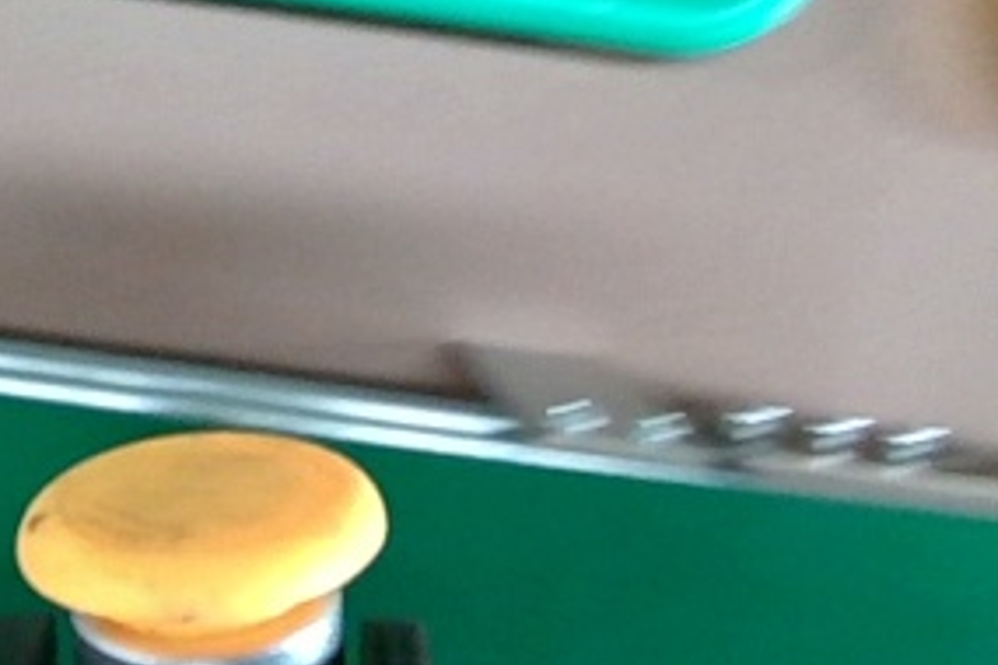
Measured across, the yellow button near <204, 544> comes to 3.8cm.
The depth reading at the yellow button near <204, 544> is 13.8cm.
